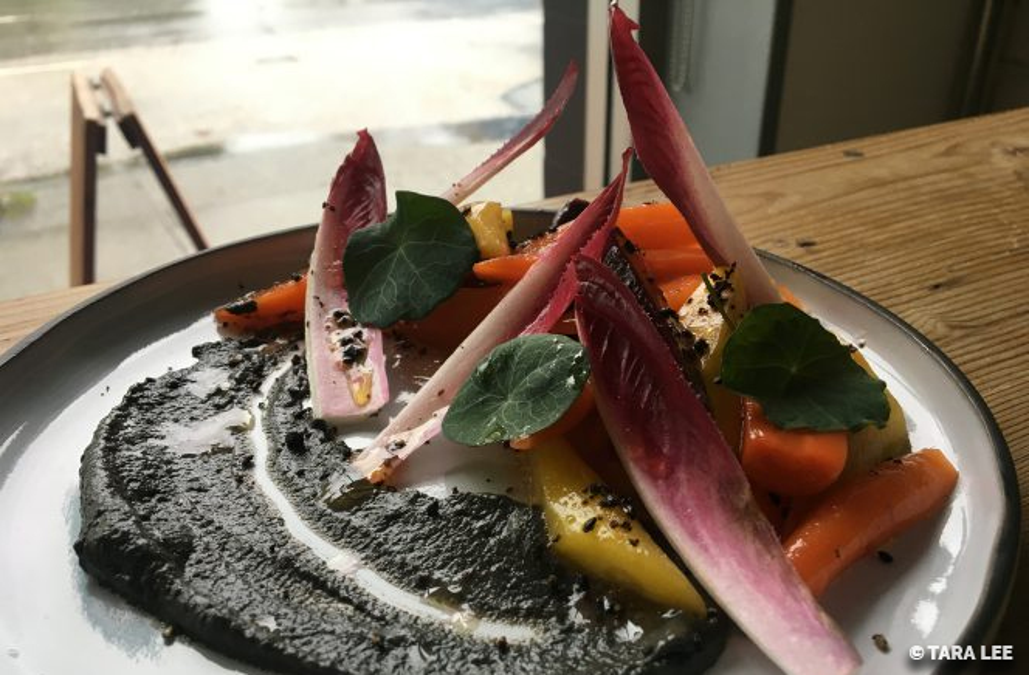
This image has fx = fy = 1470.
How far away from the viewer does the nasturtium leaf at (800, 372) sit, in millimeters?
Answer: 346mm from the camera.
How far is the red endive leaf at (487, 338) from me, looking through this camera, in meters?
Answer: Roughly 0.376m from the viewpoint.
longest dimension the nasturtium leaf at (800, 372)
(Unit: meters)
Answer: My estimate is 0.041m.
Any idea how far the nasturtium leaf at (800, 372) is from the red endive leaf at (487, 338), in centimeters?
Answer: About 8.0cm, straight-line.
